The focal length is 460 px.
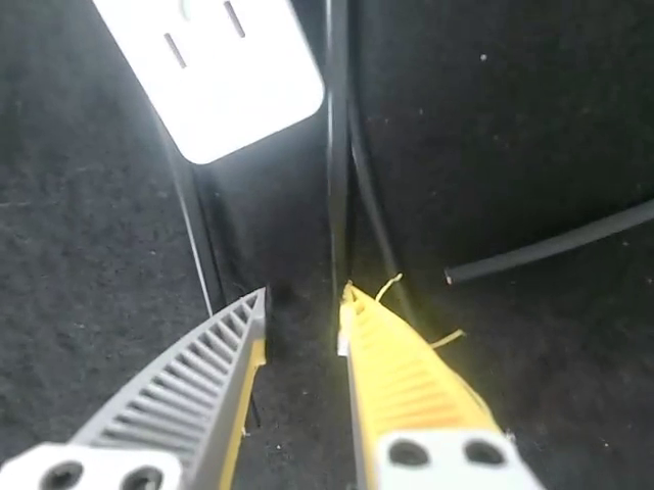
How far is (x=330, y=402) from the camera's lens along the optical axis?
0.134 m

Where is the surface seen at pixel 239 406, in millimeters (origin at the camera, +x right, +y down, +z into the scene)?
(-16, 36, 98)

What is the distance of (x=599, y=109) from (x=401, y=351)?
0.222 feet

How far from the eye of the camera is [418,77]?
3.91 inches

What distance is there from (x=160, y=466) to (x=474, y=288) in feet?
0.272

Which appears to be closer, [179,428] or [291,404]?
[179,428]

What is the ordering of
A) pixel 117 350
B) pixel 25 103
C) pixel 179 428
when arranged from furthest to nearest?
pixel 117 350 > pixel 25 103 > pixel 179 428

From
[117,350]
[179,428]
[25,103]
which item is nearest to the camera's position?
[179,428]

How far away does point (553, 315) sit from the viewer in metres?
0.121

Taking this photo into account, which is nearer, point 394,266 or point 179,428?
point 179,428

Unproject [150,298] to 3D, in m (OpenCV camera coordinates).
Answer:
(-0.043, 0.016, 0.122)

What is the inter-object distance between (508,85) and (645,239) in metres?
0.052

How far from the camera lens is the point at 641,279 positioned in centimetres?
11.6

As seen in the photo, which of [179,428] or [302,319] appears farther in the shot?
[302,319]

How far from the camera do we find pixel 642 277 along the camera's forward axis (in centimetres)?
11.6

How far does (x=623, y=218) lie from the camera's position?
110mm

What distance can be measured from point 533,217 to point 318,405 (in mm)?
77

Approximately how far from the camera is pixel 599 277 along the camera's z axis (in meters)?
0.116

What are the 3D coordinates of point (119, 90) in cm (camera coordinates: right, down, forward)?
(-4.3, -3.2, 10.1)

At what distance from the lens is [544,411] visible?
0.437 feet

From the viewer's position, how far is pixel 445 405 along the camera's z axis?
0.284 feet

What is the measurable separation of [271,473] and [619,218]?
121 millimetres
